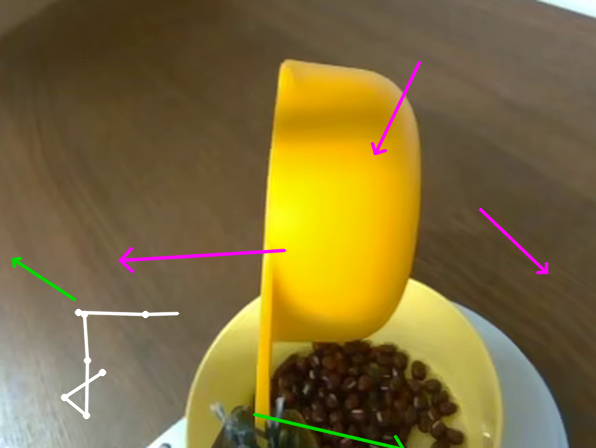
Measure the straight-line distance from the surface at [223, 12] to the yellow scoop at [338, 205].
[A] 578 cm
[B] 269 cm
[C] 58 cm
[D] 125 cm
C
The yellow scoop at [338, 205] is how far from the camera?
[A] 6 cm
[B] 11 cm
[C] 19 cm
B
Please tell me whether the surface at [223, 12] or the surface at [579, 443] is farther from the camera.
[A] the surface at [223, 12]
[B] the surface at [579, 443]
A
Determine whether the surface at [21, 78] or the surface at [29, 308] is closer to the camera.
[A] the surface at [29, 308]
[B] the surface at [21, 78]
A
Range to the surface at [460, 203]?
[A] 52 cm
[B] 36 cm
B
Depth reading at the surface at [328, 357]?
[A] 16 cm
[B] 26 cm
B
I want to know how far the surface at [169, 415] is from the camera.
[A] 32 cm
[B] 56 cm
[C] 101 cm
A
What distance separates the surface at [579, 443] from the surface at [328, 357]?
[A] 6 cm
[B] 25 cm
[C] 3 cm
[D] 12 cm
D
